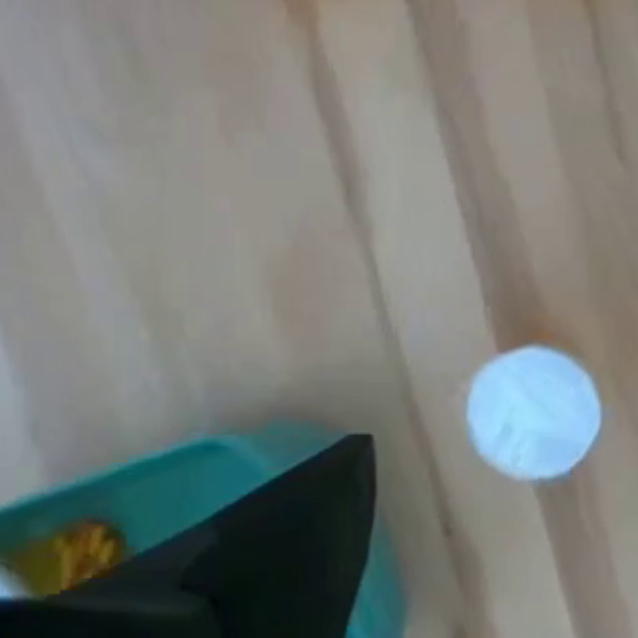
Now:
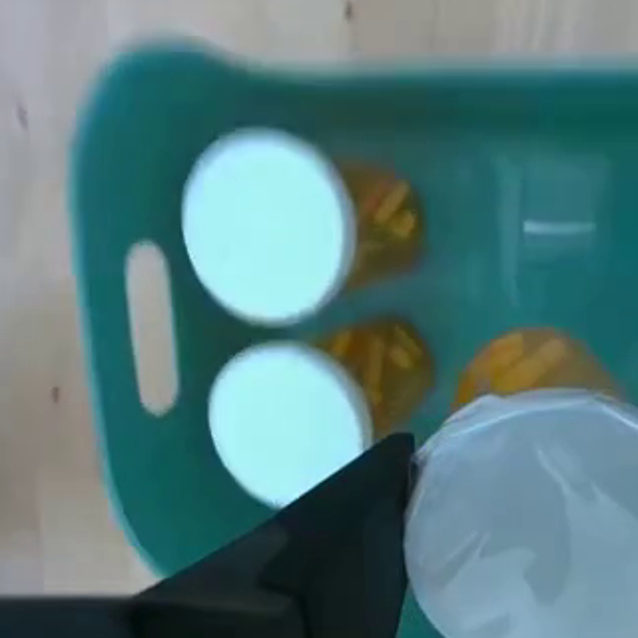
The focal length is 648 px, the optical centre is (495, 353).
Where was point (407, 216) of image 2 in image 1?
[106, 545]
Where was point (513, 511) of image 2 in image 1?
out of view
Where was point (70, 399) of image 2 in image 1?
out of view
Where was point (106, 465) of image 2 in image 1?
out of view
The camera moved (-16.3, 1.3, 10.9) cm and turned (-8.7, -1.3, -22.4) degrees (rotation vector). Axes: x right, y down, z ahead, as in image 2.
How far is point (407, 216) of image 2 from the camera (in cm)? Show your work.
In image 1: (106, 545)
Lens distortion: small
Corrected for the turn = (106, 545) rotated by (8.7, 1.3, 22.4) degrees = (107, 289)
Shift in x = 107 − 407 = -300 px
Pixels from centre = 107 − 495 = -388 px
Depth = (focal length × move right − pixels from centre × move ahead) ÷ shift = (648 × (-16.3) − (-388) × 10.9) ÷ (-300) = (-10562.4 − (-4229.2)) ÷ (-300) = -6333.2 ÷ (-300) = 21.1 cm
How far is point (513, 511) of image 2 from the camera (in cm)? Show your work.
In image 1: out of view, so can't triangulate
Depth ≈ 9.1 cm
